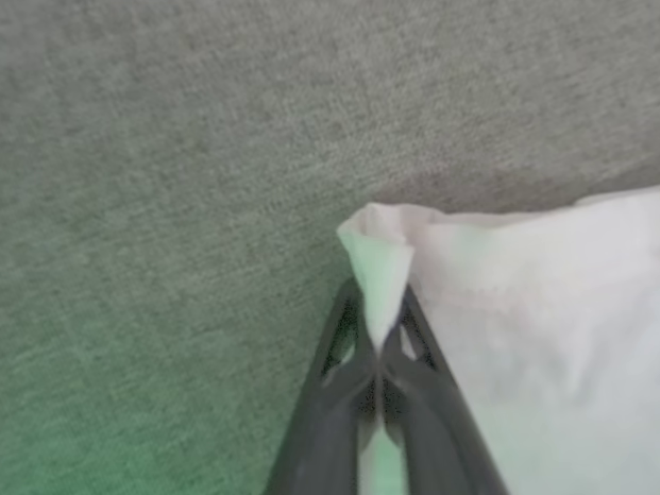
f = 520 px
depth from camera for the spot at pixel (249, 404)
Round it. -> About 12 cm
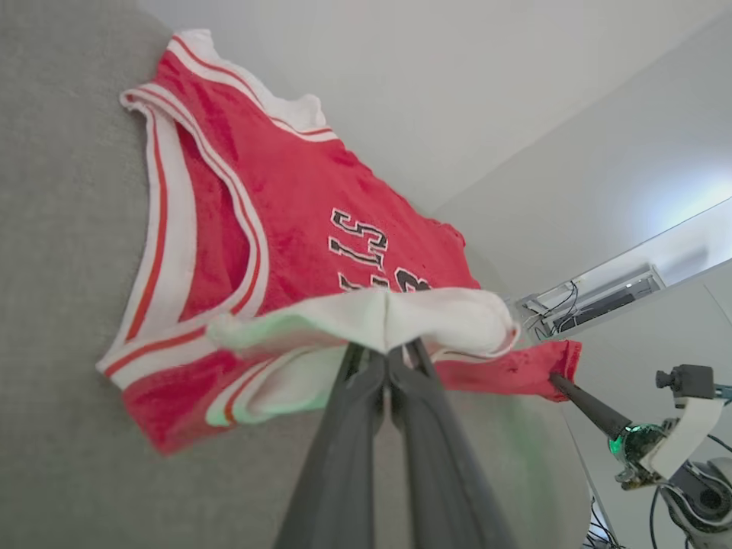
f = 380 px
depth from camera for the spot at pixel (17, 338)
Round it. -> About 13 cm
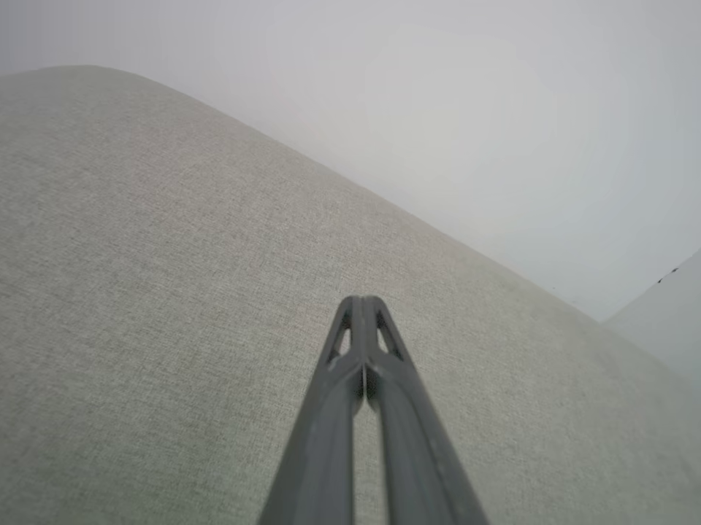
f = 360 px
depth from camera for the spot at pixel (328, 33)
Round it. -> About 53 cm
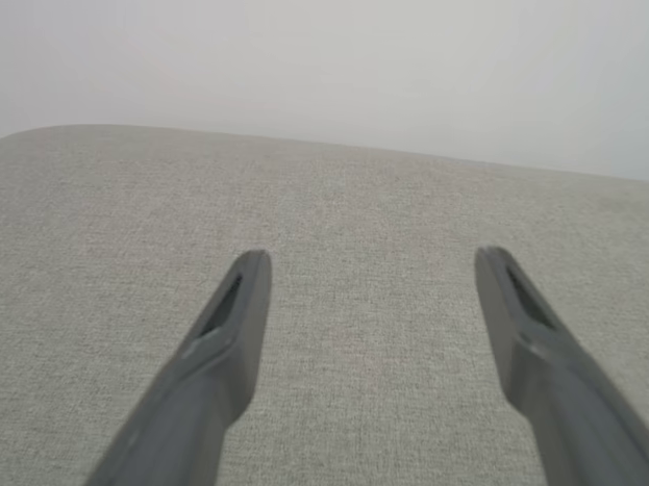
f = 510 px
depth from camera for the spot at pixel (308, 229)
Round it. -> About 36 cm
